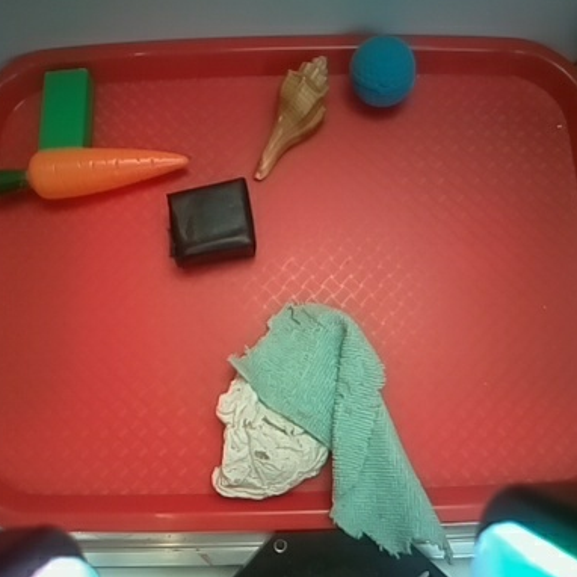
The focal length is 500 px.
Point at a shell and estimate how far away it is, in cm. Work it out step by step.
Location: (293, 114)
Edges: (277, 114), (317, 126)
Span in pixels = sqrt((317 - 277)^2 + (126 - 114)^2) = 42 px
Real span ≈ 2.5 cm
Distance = focal length * real span / span in pixels = 500 * 2.5 / 42 = 29.8 cm
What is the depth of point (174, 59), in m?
0.298
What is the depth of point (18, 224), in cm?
29.0
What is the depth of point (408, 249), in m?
0.296
